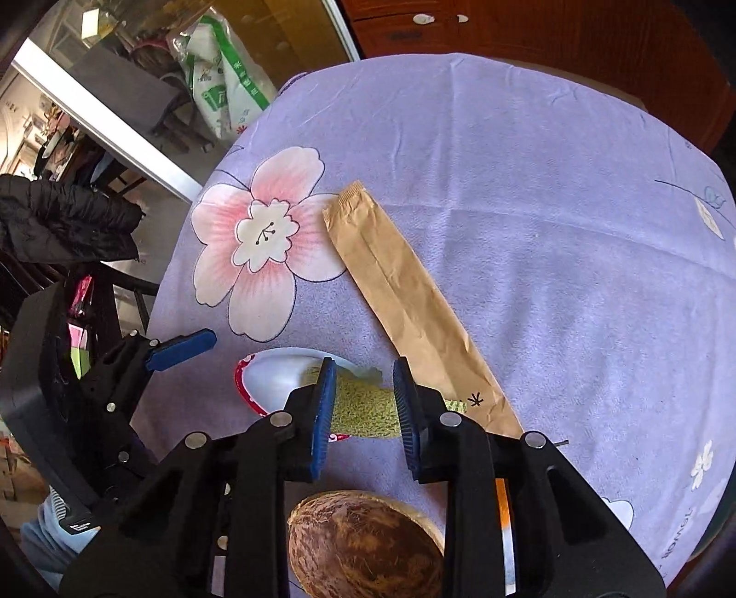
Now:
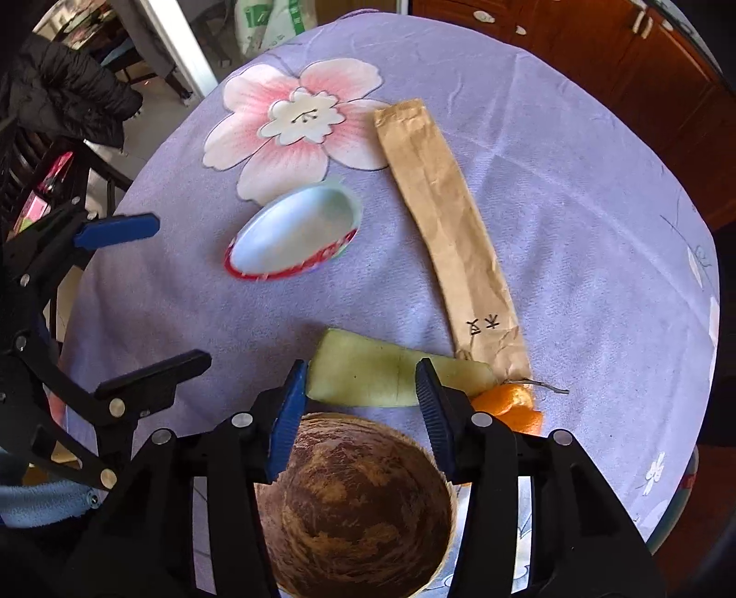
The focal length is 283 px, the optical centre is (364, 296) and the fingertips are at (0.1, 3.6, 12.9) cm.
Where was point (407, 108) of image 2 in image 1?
[348, 197]
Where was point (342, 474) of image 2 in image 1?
[366, 528]
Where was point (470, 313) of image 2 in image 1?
[453, 396]
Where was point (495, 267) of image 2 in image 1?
[469, 345]
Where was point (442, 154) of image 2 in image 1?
[393, 239]
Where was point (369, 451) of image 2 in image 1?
[370, 506]
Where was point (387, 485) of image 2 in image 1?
[399, 524]
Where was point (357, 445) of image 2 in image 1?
[358, 505]
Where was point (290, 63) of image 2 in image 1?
[239, 175]
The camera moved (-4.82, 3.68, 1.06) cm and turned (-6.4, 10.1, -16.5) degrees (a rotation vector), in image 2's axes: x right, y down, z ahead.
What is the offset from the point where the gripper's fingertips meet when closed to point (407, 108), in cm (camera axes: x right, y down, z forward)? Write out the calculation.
In image 1: (348, 197)
Lens distortion: too large to triangulate
Depth by eye ≈ 16.0 cm
Right of the camera ≈ 2.9 cm
Down from the camera ≈ -12.8 cm
From the fingertips = (right, down, depth) - fingertips = (2.9, -12.8, 16.0) - (0.1, 3.6, 12.9) = (2.8, -16.4, 3.1) cm
Is that point where the fingertips would close? no
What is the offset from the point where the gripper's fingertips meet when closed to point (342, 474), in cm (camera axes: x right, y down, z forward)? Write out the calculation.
In image 1: (366, 528)
Lens distortion: too large to triangulate
Depth by eye ≈ 12.1 cm
Right of the camera ≈ -1.1 cm
Down from the camera ≈ 8.9 cm
From the fingertips = (right, down, depth) - fingertips = (-1.1, 8.9, 12.1) - (0.1, 3.6, 12.9) = (-1.2, 5.3, -0.8) cm
Is that point where the fingertips would close? no
